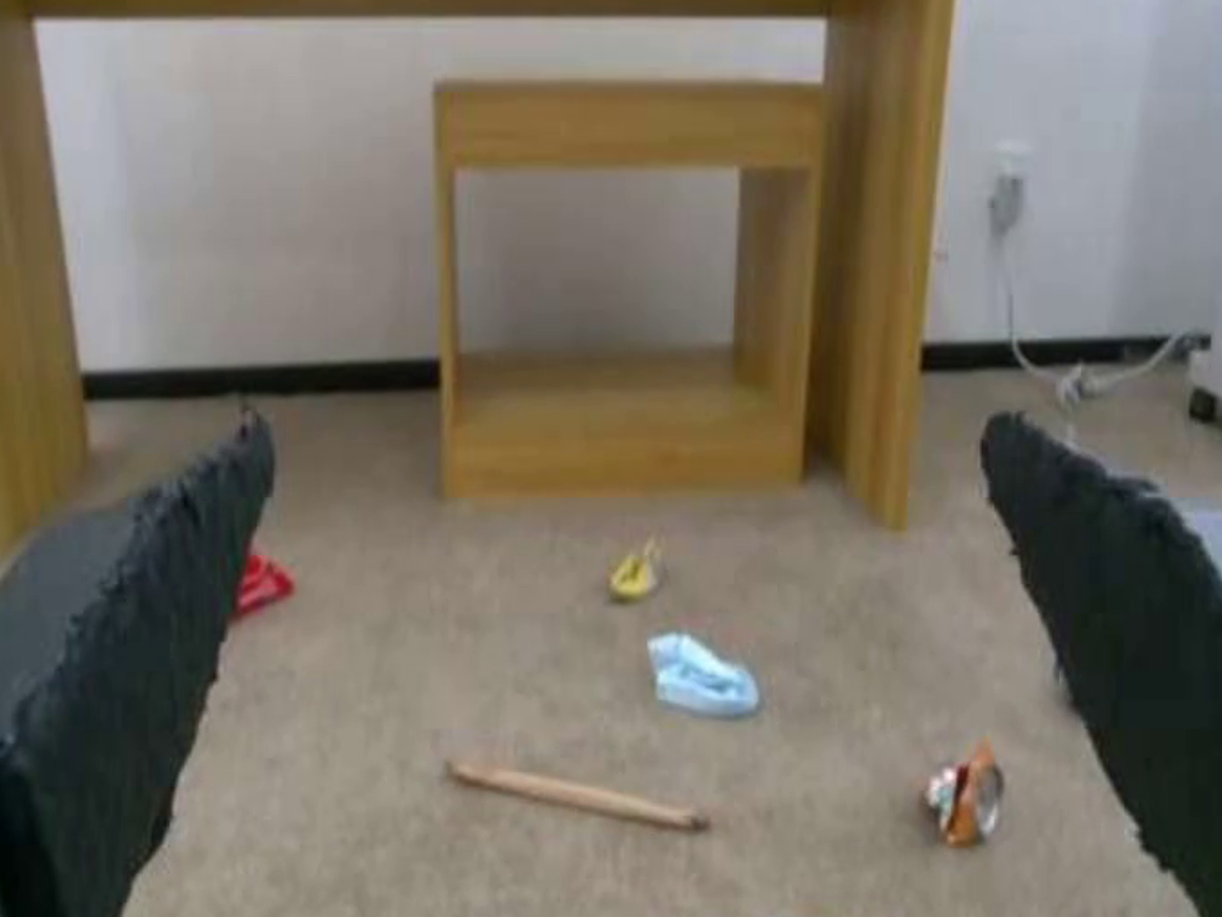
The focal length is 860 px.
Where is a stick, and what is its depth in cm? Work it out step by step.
Position in the image: (508, 782)
Edge pixels: (446, 767), (708, 824)
Apparent span = √((708 − 446)² + (824 − 767)²) = 268 px
Actual span ≈ 25.9 cm
Distance = focal length × actual span / apparent span = 860 × 25.9 / 268 = 83.1 cm
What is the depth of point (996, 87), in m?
1.81
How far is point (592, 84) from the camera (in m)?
1.29
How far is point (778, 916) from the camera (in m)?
0.72
